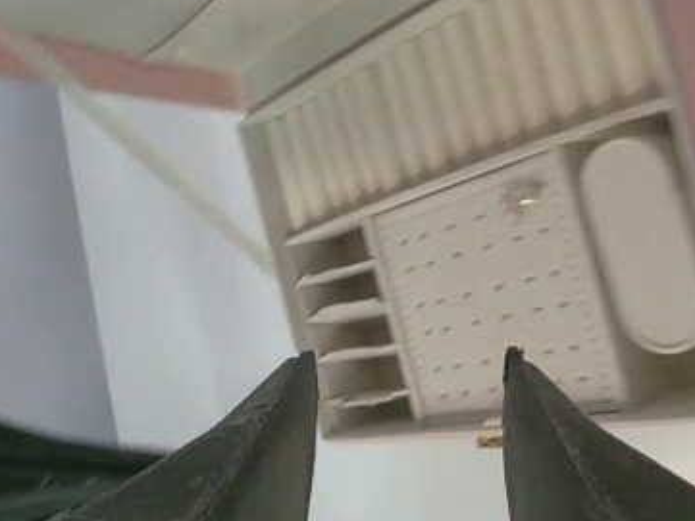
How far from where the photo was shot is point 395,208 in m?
0.36

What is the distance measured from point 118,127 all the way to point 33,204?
1.575 feet

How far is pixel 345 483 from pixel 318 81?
0.936 feet

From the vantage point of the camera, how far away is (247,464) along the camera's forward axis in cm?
9.4

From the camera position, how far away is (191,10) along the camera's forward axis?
0.35m

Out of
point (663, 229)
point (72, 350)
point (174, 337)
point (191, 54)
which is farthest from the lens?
point (72, 350)

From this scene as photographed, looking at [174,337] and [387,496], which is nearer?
[387,496]

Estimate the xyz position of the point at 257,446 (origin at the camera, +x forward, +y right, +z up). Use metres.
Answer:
(0.100, -0.010, -0.022)

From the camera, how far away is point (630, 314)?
0.27 m

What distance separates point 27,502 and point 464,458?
10.43 inches

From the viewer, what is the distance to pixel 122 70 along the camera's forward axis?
0.38m

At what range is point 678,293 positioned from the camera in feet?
0.83

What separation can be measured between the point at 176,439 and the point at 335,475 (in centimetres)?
21.4

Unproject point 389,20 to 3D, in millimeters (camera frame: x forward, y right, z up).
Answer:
(340, 18, 98)

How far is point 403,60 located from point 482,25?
0.04 m

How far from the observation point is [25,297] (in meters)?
0.81

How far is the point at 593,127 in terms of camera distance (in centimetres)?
27.3

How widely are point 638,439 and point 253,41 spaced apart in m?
0.25

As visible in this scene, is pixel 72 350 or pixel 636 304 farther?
pixel 72 350

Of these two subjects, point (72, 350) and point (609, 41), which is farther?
point (72, 350)

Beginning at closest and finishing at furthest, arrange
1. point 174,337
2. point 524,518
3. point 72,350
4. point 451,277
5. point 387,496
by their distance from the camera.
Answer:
point 524,518, point 451,277, point 387,496, point 174,337, point 72,350

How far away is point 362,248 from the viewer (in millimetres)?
389

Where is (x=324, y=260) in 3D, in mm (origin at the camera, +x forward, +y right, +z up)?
(414, -10, 0)
